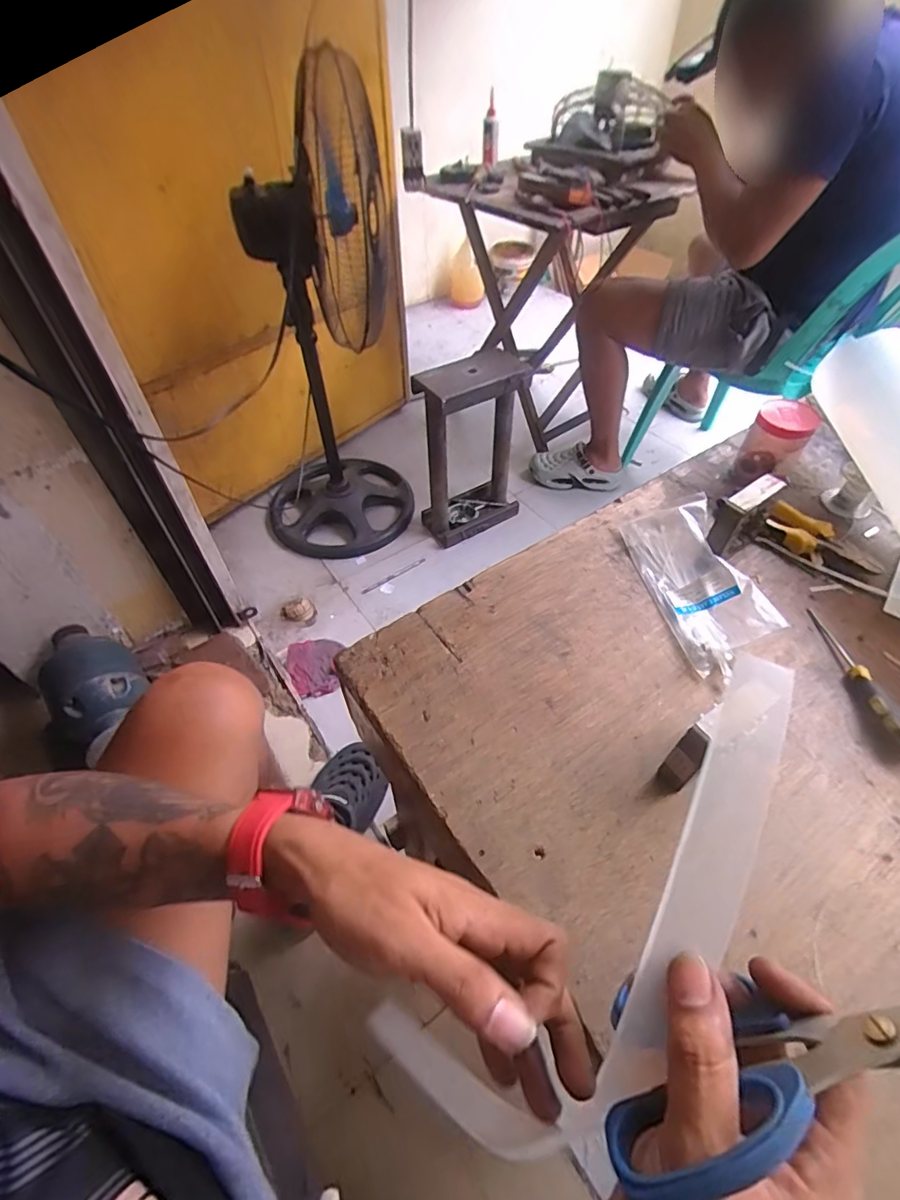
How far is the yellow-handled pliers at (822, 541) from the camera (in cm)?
52.1
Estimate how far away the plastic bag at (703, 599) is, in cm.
49.1
